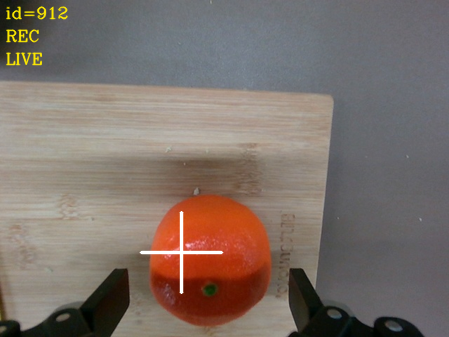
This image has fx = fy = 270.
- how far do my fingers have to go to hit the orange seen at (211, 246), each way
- right by 0.003 m; up by 0.026 m; back by 0.023 m
